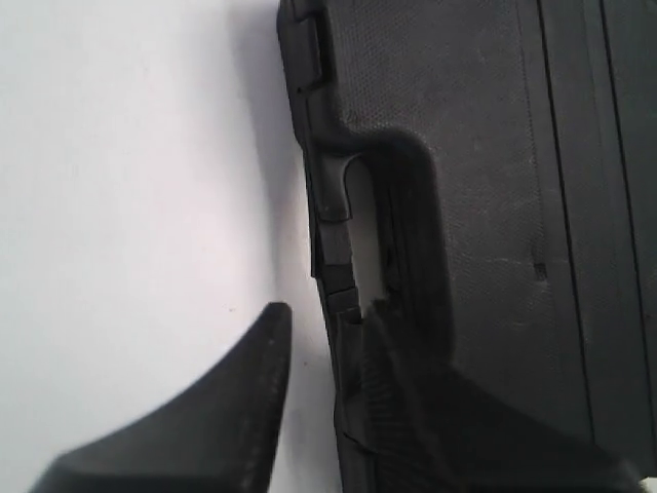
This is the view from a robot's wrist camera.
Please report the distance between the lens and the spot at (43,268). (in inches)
I'd say 8.9 in.
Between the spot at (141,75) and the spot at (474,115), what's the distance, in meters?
Somewhere around 0.153 m.
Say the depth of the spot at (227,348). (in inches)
3.6 in or so.
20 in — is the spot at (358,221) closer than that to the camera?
Yes
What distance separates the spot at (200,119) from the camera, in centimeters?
The spot at (200,119) sits about 24.5 cm away.
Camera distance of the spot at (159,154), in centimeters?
It's about 23.9 cm away.
